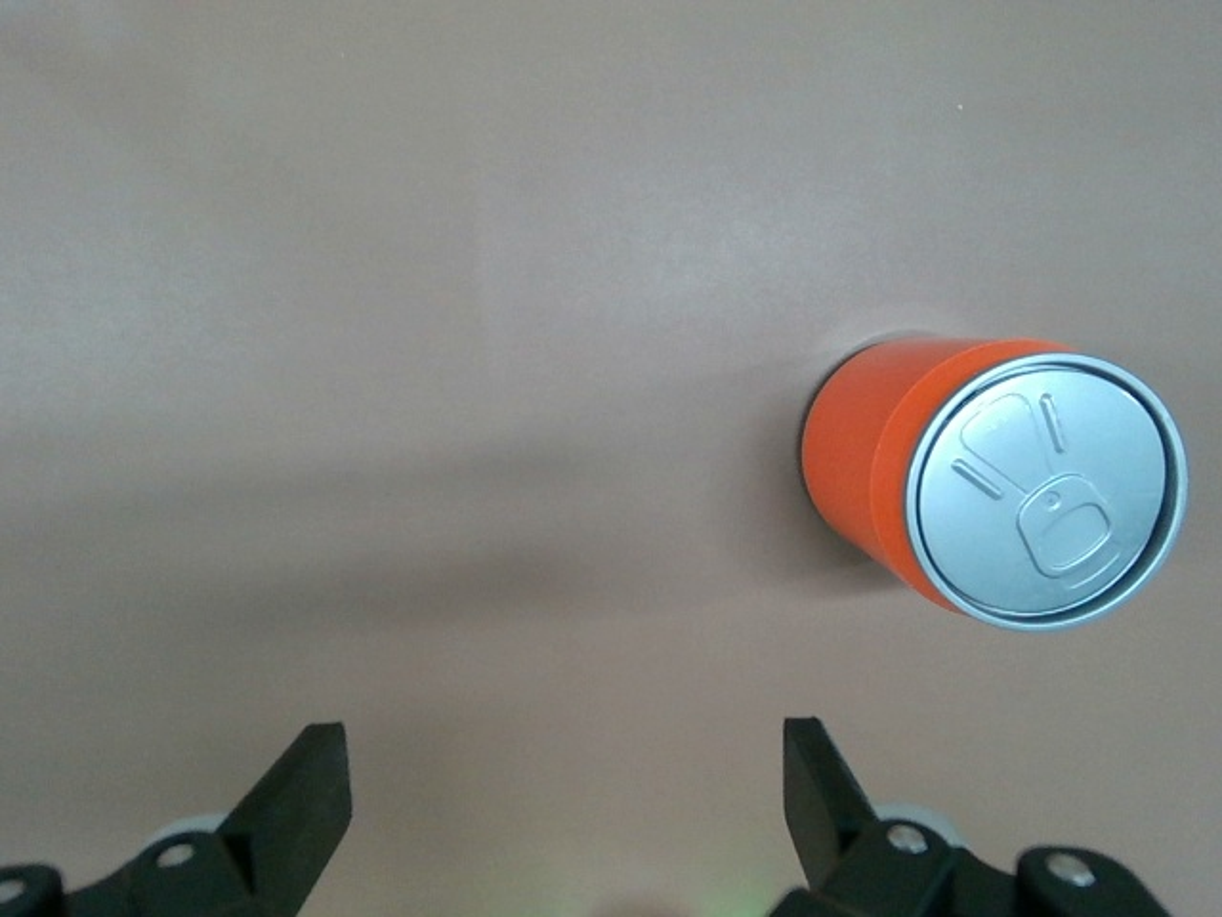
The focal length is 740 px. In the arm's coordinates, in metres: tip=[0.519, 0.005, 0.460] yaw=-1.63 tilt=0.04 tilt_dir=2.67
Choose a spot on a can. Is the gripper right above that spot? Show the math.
Can: pixel (1007, 472)
Spot straight below the gripper: (605, 450)
Gap right in the picture ≈ 0.235 m
Gap up in the picture ≈ 0.012 m (measured in the arm's xy plane; from this camera angle, the point appears below the landing spot)
Picture right, in the arm's axes = (cos(yaw), sin(yaw)) = (cos(-1.63), sin(-1.63)) = (-0.059, -0.998)
Picture up, in the arm's axes = (-sin(yaw), cos(yaw)) = (0.998, -0.059)
Move = gap right × picture right + gap up × picture up = 0.235 × (-0.059, -0.998) + 0.012 × (0.998, -0.059) = (-0.002, -0.235) m
Goal = tip + move = (0.519, 0.005) + (-0.002, -0.235) = (0.517, -0.230) m
Length of the move = √((-0.002)² + (-0.235)²) = 0.235 m
Lined up (within 0.02 m)? 0.235 ≥ 0.02, so no
